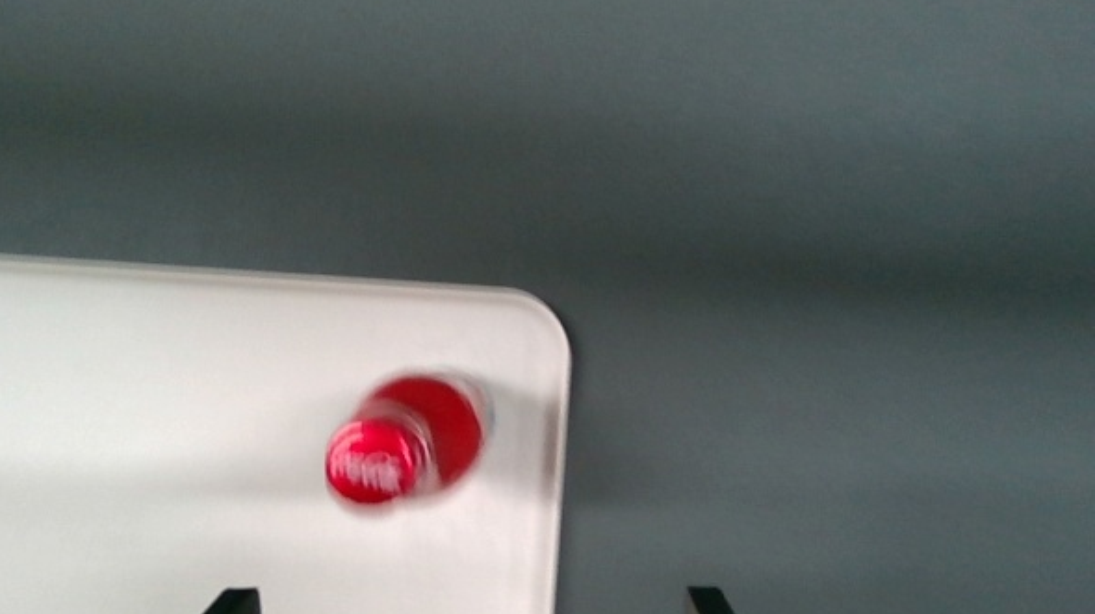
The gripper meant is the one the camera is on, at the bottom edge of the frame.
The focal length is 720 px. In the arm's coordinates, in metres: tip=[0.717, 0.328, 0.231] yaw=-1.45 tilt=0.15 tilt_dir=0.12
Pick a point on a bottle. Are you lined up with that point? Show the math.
Bottle: pixel (401, 440)
Spot straight below the gripper: (495, 463)
Offset right in the image ≈ -0.030 m
Offset up in the image ≈ 0.027 m
Image right, in the arm's axes = (cos(yaw), sin(yaw)) = (cos(-1.45), sin(-1.45)) = (0.121, -0.993)
Image up, in the arm's axes = (-sin(yaw), cos(yaw)) = (0.993, 0.121)
Move = offset right × image right + offset up × image up = -0.030 × (0.121, -0.993) + 0.027 × (0.993, 0.121) = (0.023, 0.033) m
New position = tip + move = (0.717, 0.328) + (0.023, 0.033) = (0.740, 0.361) m
Distance to move = √(0.023² + 0.033²) = 0.040 m
Lined up (within 0.02 m)? 0.040 ≥ 0.02, so no
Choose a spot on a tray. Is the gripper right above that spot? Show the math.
Tray: pixel (130, 468)
Spot straight below the gripper: (495, 463)
Offset right in the image ≈ -0.202 m
Offset up in the image ≈ 0.001 m
Image right, in the arm's axes = (cos(yaw), sin(yaw)) = (cos(-1.45), sin(-1.45)) = (0.121, -0.993)
Image up, in the arm's axes = (-sin(yaw), cos(yaw)) = (0.993, 0.121)
Move = offset right × image right + offset up × image up = -0.202 × (0.121, -0.993) + 0.001 × (0.993, 0.121) = (-0.023, 0.201) m
New position = tip + move = (0.717, 0.328) + (-0.023, 0.201) = (0.694, 0.529) m
Distance to move = √((-0.023)² + 0.201²) = 0.202 m
Lined up (within 0.02 m)? 0.202 ≥ 0.02, so no
